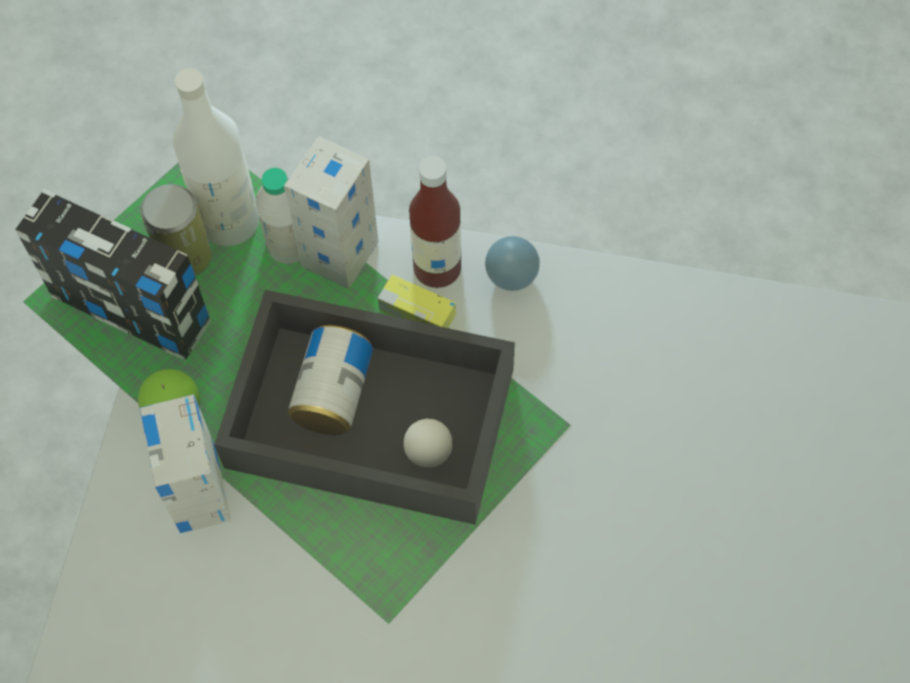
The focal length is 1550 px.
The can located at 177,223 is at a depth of 5.9 feet.
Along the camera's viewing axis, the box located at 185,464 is 5.4 feet out.
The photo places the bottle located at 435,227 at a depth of 5.8 feet.
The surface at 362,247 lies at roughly 6.1 feet from the camera.
